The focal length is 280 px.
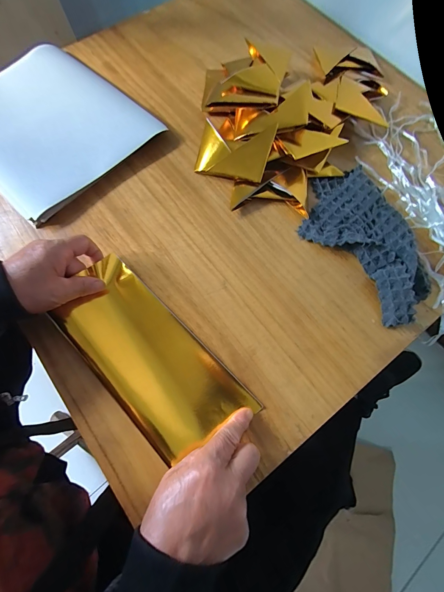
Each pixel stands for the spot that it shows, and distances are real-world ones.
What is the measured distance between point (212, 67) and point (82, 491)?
634mm

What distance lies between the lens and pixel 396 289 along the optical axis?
1.026 ft

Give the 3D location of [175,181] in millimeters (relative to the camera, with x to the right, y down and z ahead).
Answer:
(-63, -155, 378)

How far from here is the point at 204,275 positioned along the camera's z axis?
337 mm

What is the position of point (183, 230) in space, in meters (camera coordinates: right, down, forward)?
(-0.049, -0.082, 0.351)

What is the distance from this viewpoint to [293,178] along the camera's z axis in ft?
1.26

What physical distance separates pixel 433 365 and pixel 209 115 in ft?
2.75

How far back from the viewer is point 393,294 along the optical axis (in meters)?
0.31

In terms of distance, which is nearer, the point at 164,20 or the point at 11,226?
the point at 11,226

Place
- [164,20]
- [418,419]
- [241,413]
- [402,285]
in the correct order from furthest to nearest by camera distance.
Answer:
[418,419]
[164,20]
[402,285]
[241,413]

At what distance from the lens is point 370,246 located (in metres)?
0.33

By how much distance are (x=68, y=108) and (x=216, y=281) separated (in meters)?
0.33

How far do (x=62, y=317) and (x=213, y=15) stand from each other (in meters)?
0.57

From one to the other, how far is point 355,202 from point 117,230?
0.31 m

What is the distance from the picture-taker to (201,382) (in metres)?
0.30

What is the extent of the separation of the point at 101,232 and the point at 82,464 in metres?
0.59

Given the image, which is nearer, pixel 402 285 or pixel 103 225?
pixel 402 285

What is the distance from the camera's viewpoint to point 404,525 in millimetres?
668

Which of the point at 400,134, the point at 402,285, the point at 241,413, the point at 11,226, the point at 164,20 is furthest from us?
the point at 164,20

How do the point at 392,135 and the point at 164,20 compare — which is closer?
the point at 392,135

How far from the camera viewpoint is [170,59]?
44.0 centimetres

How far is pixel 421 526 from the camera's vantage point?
65.9 cm

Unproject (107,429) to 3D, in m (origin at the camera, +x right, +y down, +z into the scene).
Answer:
(-0.115, 0.135, 0.282)
